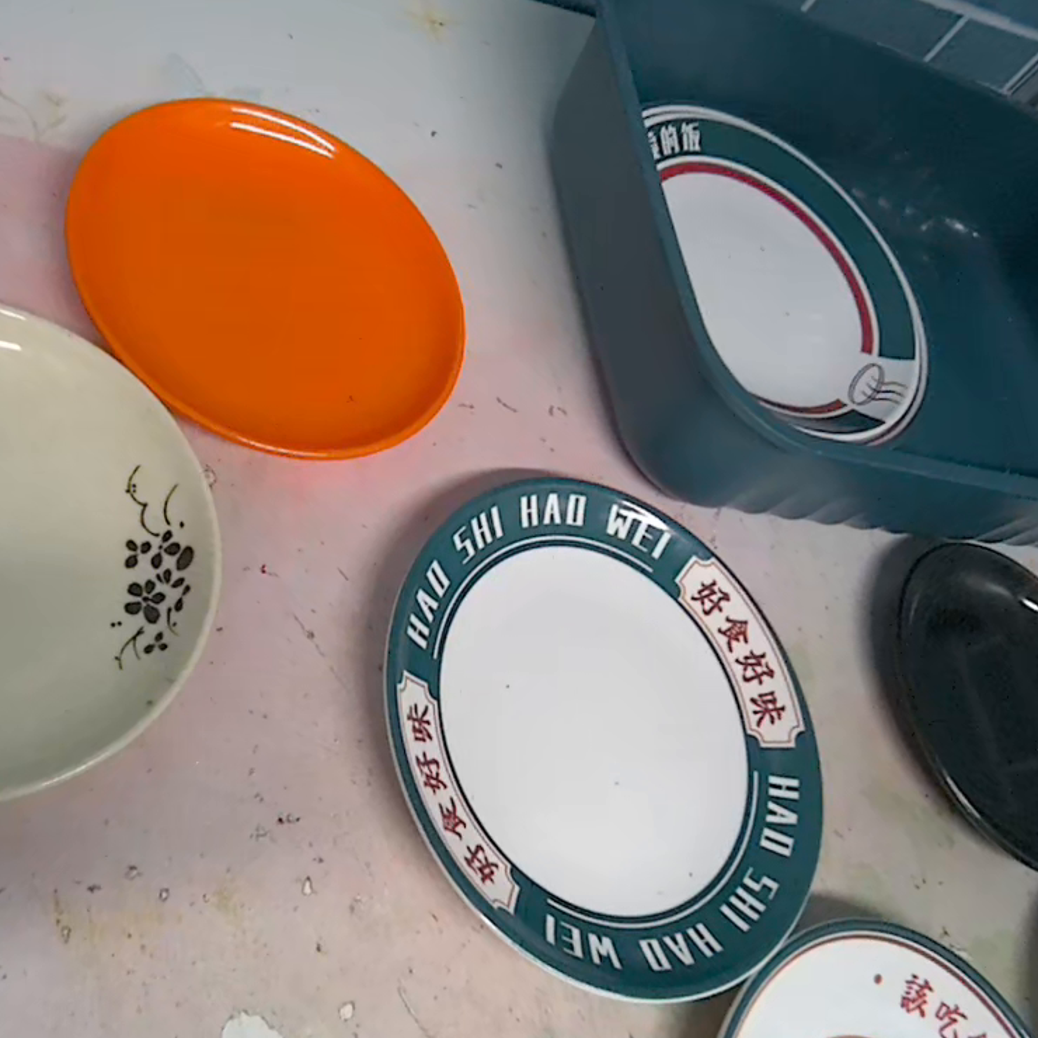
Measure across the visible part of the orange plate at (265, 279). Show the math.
Physical size ≈ 15.2 cm
Edge pixels: (76, 178), (455, 380)
Size in the image = √((455 − 76)² + (380 − 178)²) = 429 px
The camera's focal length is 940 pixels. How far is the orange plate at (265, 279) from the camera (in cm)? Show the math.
Depth = focal length × physical size / size in the image = 940 × 15.2 / 429 = 33.3 cm
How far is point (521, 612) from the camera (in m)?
0.357
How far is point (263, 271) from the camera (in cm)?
36.6
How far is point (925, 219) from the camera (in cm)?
57.1
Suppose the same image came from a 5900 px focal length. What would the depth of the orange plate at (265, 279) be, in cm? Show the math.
Depth = focal length × physical size / size in the image = 5900 × 15.2 / 429 = 209.0 cm
